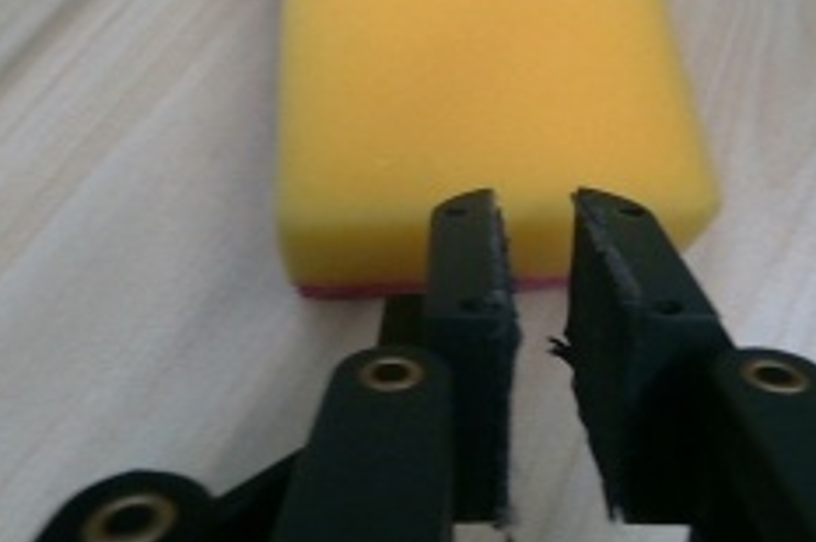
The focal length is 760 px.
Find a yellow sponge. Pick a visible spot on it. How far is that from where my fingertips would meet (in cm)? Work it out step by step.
Where the fingertips would meet: at (534, 253), depth ≈ 11.4 cm
Yellow sponge: at (481, 64), depth ≈ 13.3 cm
Ahead = object depth − fingertip depth = 13.3 − 11.4 = 1.9 cm
Right of the fingertips ≈ -0.8 cm
Down from the fingertips ≈ -3.2 cm
Total distance = √(ahead² + right² + down²) = √(1.9² + (-0.8)² + (-3.2)²) = 3.8 cm
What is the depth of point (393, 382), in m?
0.069
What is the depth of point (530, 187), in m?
0.106
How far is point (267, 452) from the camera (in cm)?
12.7
